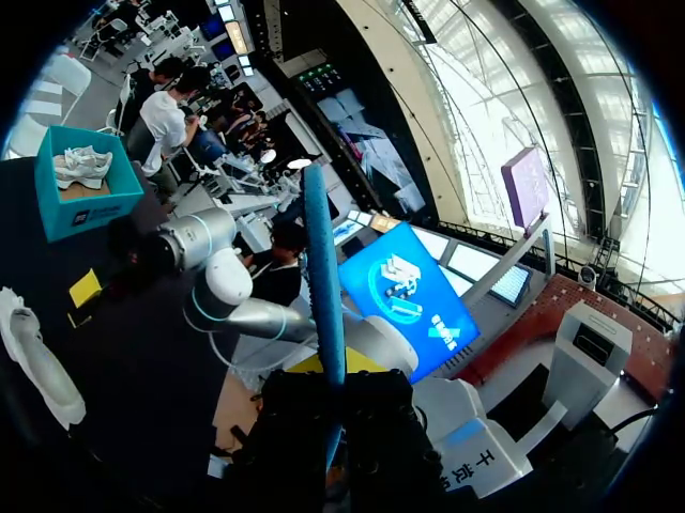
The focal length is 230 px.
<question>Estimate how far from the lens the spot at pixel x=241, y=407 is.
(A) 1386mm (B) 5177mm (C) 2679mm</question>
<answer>(A) 1386mm</answer>
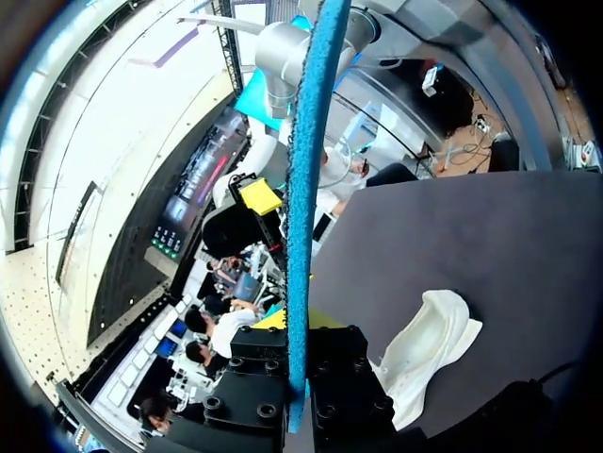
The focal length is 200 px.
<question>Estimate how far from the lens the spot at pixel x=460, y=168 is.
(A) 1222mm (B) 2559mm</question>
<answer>(A) 1222mm</answer>
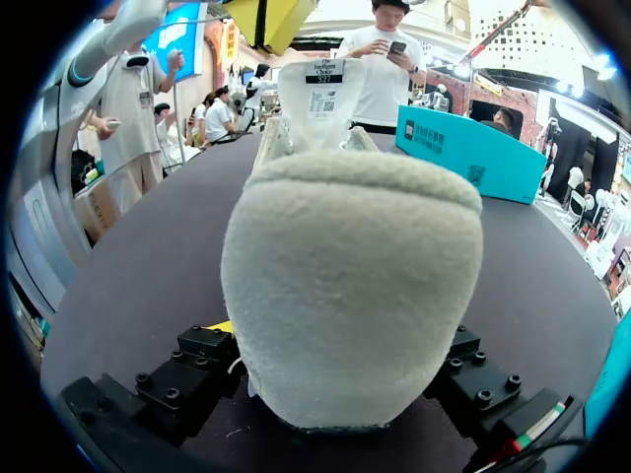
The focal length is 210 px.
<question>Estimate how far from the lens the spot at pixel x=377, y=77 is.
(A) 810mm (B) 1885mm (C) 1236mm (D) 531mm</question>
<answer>(A) 810mm</answer>
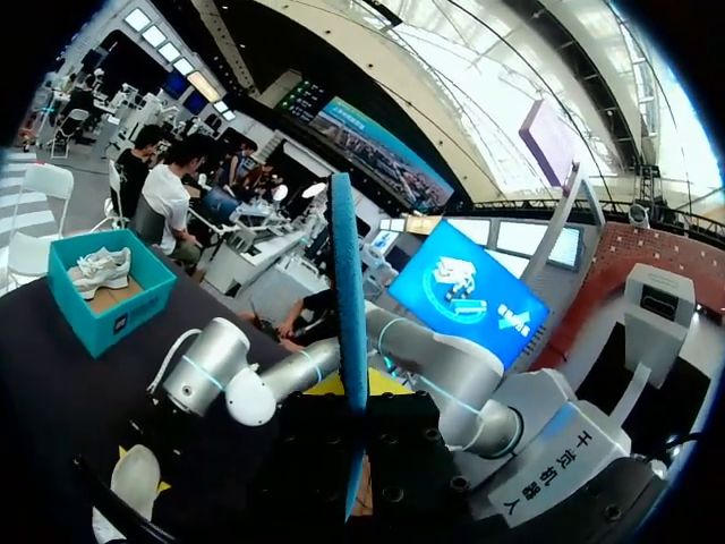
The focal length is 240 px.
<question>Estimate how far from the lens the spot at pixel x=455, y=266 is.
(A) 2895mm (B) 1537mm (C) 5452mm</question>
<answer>(B) 1537mm</answer>
